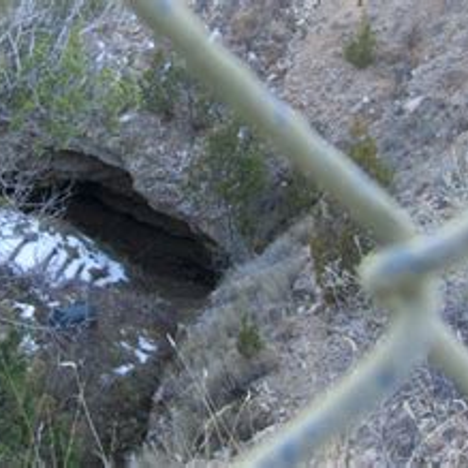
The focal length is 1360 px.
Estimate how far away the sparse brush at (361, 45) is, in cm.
996.1
